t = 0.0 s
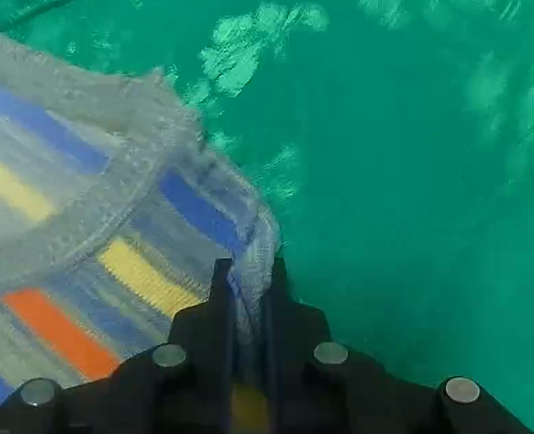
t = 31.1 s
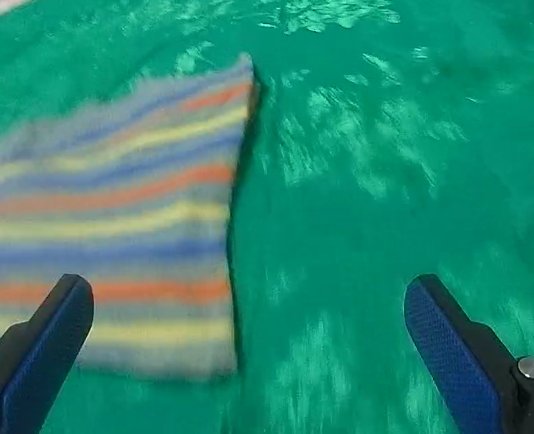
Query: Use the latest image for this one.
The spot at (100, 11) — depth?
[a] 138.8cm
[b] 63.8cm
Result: [b]
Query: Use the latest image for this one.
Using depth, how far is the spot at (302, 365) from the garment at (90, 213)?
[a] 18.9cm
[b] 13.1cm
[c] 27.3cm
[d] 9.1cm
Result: [a]
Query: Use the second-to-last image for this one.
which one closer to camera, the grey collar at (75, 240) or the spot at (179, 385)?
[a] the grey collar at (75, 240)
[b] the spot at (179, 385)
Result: [b]
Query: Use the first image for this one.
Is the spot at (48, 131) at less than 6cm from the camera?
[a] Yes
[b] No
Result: [b]
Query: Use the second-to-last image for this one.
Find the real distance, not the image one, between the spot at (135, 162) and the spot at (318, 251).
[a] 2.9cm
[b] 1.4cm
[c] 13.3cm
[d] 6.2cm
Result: [d]
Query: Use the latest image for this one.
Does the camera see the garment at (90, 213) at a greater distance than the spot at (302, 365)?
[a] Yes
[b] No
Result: [a]
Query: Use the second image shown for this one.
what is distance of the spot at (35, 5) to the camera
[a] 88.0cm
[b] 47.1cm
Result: [a]
